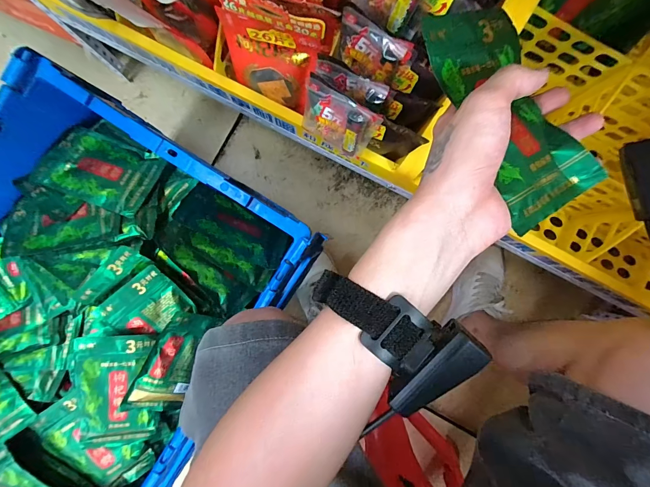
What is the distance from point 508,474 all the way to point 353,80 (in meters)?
0.46

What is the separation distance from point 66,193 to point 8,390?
10.81 inches

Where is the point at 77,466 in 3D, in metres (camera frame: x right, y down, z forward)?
(-0.339, 0.306, 0.425)

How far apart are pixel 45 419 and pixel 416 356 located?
50.9 cm

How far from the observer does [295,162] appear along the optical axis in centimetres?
74.7

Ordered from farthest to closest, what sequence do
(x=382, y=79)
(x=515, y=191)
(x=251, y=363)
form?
1. (x=382, y=79)
2. (x=251, y=363)
3. (x=515, y=191)

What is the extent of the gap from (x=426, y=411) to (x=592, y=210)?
59.0cm

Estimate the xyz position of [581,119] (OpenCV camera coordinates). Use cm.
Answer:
(18.9, -9.2, 23.0)

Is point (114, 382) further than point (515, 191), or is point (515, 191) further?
point (114, 382)

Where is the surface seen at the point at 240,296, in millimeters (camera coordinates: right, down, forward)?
(-124, 78, 456)

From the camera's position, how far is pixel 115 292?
1.312 ft

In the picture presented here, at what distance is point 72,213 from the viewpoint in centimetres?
41.7

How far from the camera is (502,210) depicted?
0.639 ft

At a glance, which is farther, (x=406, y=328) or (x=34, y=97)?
(x=34, y=97)

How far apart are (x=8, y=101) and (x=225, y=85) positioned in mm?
259

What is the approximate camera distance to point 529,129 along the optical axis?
22.9 cm

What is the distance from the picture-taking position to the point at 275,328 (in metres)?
0.25

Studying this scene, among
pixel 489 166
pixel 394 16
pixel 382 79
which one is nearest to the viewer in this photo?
pixel 489 166

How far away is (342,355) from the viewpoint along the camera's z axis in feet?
0.58

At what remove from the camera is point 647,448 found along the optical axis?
0.807ft

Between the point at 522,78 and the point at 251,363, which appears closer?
the point at 522,78

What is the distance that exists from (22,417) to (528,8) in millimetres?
768

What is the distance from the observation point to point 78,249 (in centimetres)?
40.6
